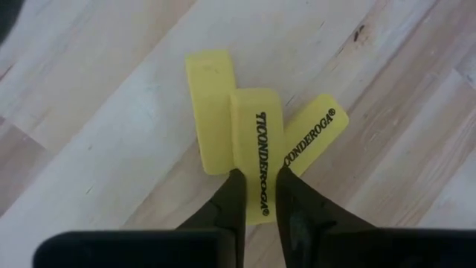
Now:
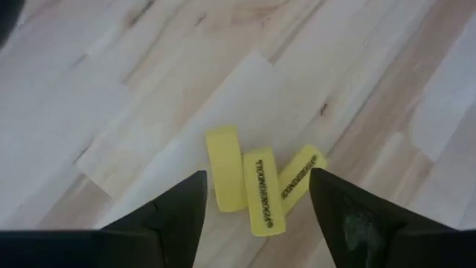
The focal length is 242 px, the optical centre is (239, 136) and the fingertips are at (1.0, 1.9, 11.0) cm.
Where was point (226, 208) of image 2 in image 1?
[212, 170]
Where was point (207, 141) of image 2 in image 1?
[188, 69]
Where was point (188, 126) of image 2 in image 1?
[160, 46]
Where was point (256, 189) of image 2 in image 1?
[254, 155]
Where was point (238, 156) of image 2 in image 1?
[232, 91]
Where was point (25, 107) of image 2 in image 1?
out of view
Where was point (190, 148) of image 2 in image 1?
[163, 79]
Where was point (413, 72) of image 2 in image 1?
out of view
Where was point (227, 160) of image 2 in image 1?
[215, 97]
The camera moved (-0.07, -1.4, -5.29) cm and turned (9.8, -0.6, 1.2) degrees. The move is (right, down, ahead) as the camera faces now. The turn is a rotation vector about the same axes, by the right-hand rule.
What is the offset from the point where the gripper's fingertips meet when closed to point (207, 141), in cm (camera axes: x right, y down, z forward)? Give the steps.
In image 1: (188, 69)
Lens distortion: small
Without the rotation = (188, 69) rotated by (-9.8, 0.6, -1.2) degrees = (191, 113)
Shift in y = 113 - 141 = -28 px
Pixels from centre = 113 - 136 = -23 px
Depth = (focal length * move down - pixels from centre * move ahead) / shift = (242 * (-1.4) - (-23) * (-5.29)) / (-28) = (-338.8 - 121.67) / (-28) = -460.47 / (-28) = 16.4 cm
Right of the camera = (x - centre x) * depth / focal length = (207 - 239) * 16.4 / 242 = -2.2 cm
Down from the camera = (y - centre y) * depth / focal length = (141 - 136) * 16.4 / 242 = 0.3 cm
Offset = (right, down, depth) - fingertips = (-2.2, 0.3, 16.4) - (1.0, 1.9, 11.0) = (-3.2, -1.6, 5.4) cm
Would closing now pinch that exact spot? no
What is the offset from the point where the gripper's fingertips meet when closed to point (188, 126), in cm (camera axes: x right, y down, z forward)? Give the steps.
In image 1: (160, 46)
Lens distortion: small
Without the rotation = (160, 46) rotated by (-9.8, 0.6, -1.2) degrees = (165, 92)
Shift in y = 92 - 126 = -34 px
Pixels from centre = 92 - 136 = -44 px
Depth = (focal length * move down - pixels from centre * move ahead) / shift = (242 * (-1.4) - (-44) * (-5.29)) / (-34) = (-338.8 - 232.76) / (-34) = -571.56 / (-34) = 16.8 cm
Right of the camera = (x - centre x) * depth / focal length = (188 - 239) * 16.8 / 242 = -3.5 cm
Down from the camera = (y - centre y) * depth / focal length = (126 - 136) * 16.8 / 242 = -0.7 cm
Offset = (right, down, depth) - fingertips = (-3.5, -0.7, 16.8) - (1.0, 1.9, 11.0) = (-4.5, -2.6, 5.8) cm
Would closing now pinch that exact spot? no
